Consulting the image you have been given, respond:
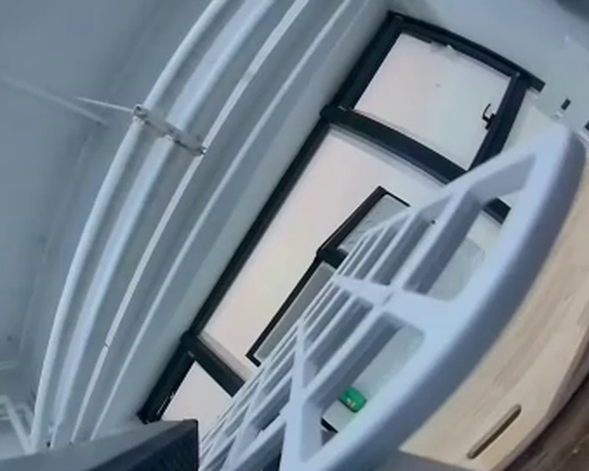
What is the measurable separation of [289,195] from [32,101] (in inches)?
70.64

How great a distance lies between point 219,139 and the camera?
1.30 m

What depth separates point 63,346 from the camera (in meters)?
0.90

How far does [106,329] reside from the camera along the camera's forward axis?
1130mm

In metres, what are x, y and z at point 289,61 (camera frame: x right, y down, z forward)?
(0.008, -0.938, 1.366)

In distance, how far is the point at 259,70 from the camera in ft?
4.16

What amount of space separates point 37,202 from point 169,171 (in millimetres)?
1445

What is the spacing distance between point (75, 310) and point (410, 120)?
6.481 ft

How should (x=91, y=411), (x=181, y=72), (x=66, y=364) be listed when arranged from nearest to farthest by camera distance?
1. (x=181, y=72)
2. (x=66, y=364)
3. (x=91, y=411)

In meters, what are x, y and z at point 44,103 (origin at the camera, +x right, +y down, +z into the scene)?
(-1.553, -1.002, 1.222)

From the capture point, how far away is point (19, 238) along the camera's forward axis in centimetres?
140.1

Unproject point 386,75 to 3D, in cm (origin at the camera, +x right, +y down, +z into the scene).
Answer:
(56.6, -95.0, 152.2)

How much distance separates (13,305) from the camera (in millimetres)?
1462

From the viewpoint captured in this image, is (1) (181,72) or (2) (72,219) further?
(2) (72,219)

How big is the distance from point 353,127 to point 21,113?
205.4 cm

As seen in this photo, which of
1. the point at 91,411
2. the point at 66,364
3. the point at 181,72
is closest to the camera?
the point at 181,72

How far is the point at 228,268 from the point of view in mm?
1575

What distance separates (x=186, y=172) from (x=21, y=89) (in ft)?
4.26

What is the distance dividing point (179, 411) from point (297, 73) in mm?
2294

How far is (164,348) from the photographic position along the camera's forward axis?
141.9cm

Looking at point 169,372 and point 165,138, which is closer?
point 165,138

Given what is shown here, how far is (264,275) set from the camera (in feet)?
5.07

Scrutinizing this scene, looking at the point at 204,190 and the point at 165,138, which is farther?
the point at 204,190
